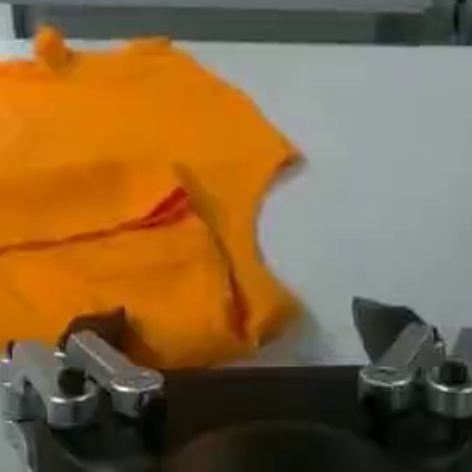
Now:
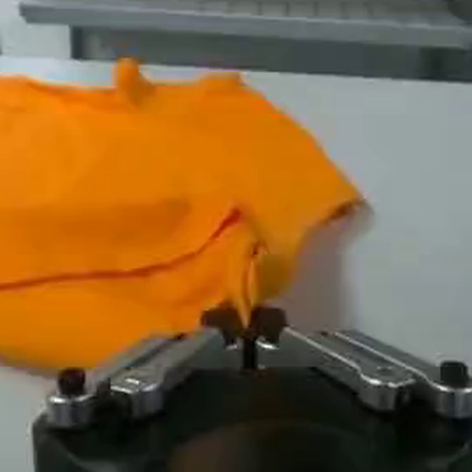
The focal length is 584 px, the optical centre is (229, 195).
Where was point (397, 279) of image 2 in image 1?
[355, 260]
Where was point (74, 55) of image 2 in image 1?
[17, 34]
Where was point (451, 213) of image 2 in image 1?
[411, 183]
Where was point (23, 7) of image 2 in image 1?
out of view
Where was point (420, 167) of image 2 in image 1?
[376, 135]
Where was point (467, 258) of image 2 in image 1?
[430, 232]
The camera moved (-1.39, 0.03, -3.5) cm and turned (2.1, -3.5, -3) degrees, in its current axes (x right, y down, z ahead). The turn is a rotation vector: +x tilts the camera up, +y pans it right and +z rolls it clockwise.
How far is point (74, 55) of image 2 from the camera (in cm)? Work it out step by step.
Match in image 1: (17, 34)
Lens distortion: small
Corrected for the turn = (17, 34) rotated by (-2.1, 3.5, 3) degrees = (66, 50)
Parallax in x = 66 - 74 = -8 px, too small to triangulate
Depth by eye: about 152.2 cm
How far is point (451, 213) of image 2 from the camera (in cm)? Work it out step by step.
Match in image 1: (411, 183)
Lens distortion: small
Corrected for the turn = (411, 183) rotated by (-2.1, 3.5, 3) degrees = (451, 215)
Parallax in y = 215 - 213 = 2 px, too small to triangulate
Depth by eye: about 37.0 cm
